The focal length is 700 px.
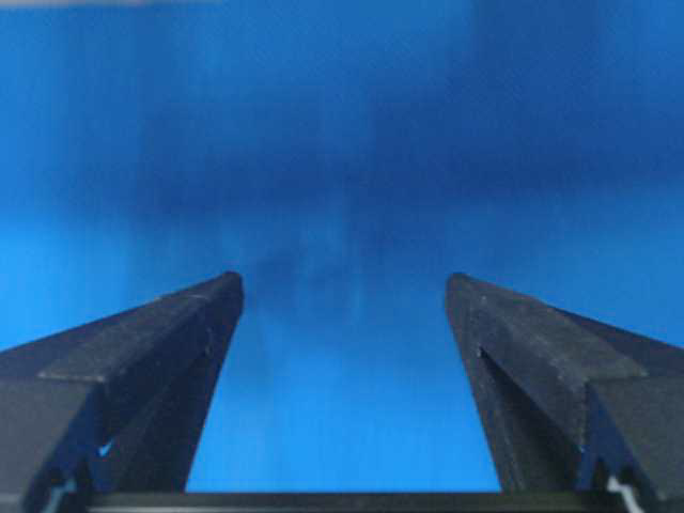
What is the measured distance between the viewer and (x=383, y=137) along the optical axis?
17.7 cm

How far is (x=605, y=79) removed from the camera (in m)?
0.178

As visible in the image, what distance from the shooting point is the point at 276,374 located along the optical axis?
182 mm

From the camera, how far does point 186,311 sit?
0.400 feet

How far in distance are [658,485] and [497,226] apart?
11.1cm

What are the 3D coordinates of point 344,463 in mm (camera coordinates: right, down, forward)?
(2, 52, 185)

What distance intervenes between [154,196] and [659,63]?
0.134 meters

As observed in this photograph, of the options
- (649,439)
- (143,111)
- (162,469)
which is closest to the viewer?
(649,439)

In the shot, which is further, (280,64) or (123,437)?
(280,64)

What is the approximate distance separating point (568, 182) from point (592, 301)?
32 millimetres

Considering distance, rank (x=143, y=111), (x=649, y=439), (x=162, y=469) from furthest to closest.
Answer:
(x=143, y=111) → (x=162, y=469) → (x=649, y=439)

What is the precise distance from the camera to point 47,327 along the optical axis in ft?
0.586

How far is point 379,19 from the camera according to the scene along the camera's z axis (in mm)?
175

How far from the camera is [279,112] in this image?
0.176 meters

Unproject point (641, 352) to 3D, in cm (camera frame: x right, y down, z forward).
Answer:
(4.2, 1.2, 9.5)

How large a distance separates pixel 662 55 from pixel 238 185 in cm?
11.4

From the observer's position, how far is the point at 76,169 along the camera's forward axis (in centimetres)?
17.5

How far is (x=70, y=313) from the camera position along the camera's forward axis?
0.178 m

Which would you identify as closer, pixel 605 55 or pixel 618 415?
pixel 618 415

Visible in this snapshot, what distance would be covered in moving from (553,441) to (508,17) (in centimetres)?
10.9

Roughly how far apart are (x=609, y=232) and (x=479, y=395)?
0.244 feet

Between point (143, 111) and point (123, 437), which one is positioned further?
point (143, 111)

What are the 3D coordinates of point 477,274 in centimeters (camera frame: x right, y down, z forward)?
(3.6, 0.2, 18.2)
